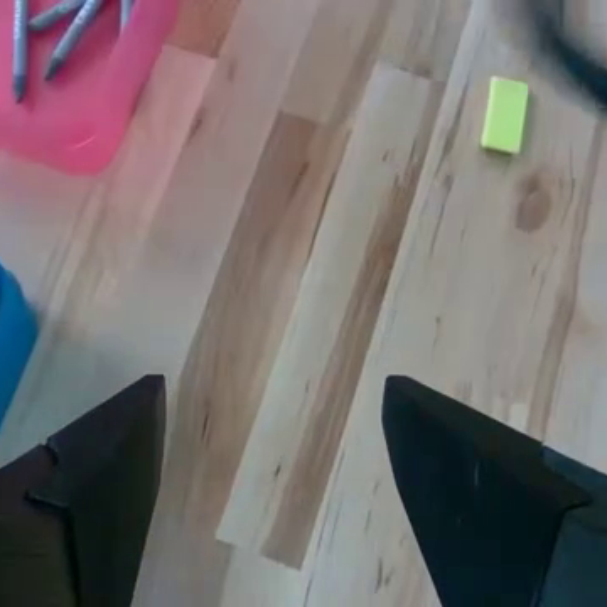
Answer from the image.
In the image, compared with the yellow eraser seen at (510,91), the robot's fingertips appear lower.
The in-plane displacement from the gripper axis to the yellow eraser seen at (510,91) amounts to 150 millimetres to the right and 66 millimetres up.
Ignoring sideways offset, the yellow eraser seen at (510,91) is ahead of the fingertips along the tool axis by 245 millimetres.
